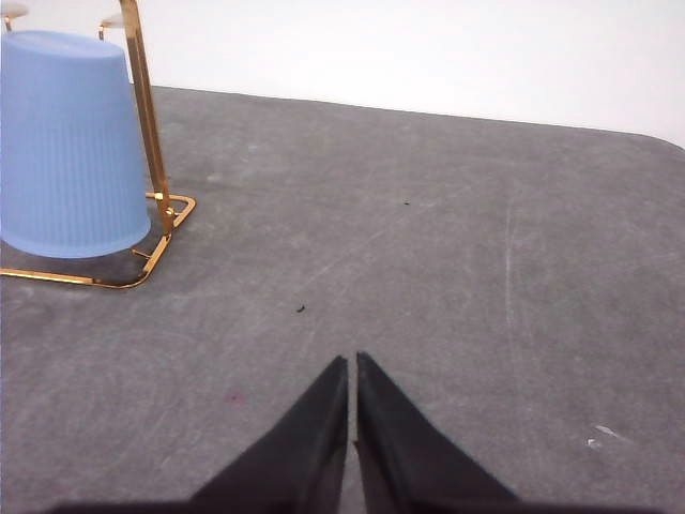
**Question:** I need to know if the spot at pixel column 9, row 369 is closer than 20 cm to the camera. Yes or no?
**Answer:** No.

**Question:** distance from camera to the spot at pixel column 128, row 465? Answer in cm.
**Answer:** 21.8 cm.

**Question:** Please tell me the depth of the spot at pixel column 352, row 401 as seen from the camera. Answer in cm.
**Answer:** 24.1 cm.

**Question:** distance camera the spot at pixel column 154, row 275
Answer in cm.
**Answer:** 33.4 cm.

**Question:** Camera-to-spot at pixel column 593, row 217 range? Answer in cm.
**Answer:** 45.9 cm.

